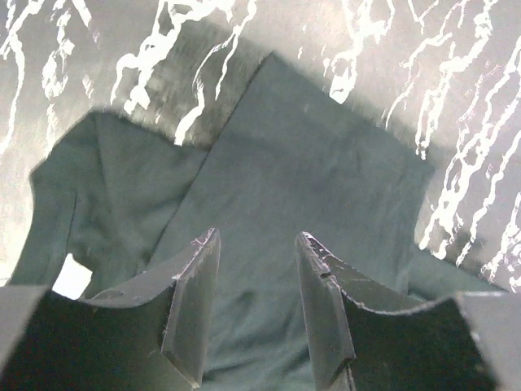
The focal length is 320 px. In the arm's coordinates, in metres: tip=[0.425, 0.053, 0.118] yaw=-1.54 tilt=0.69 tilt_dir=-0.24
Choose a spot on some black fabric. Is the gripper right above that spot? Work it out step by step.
Black fabric: at (295, 164)
Spot straight below the gripper: (230, 196)
Error right in the picture ≈ 0.054 m
Error up in the picture ≈ 0.024 m
Picture right, in the arm's axes = (cos(yaw), sin(yaw)) = (cos(-1.54), sin(-1.54)) = (0.031, -1.000)
Picture up, in the arm's axes = (-sin(yaw), cos(yaw)) = (1.000, 0.031)
Move = error right × picture right + error up × picture up = 0.054 × (0.031, -1.000) + 0.024 × (1.000, 0.031) = (0.026, -0.053) m
Goal = tip + move = (0.425, 0.053) + (0.026, -0.053) = (0.451, 0.000) m
Distance to move = √(0.026² + (-0.053)²) = 0.059 m
Lined up (within 0.02 m)? 0.059 ≥ 0.02, so no
